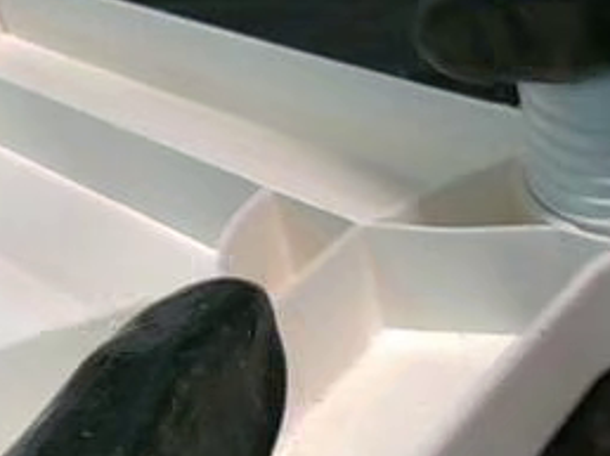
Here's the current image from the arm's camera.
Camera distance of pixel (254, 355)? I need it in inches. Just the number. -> 3.7
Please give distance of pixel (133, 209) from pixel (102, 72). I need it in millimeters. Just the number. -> 84
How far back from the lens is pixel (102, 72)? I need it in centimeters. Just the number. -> 33.8
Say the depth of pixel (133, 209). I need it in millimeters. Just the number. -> 272
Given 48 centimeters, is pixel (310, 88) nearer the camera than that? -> yep
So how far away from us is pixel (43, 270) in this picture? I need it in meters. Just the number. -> 0.266
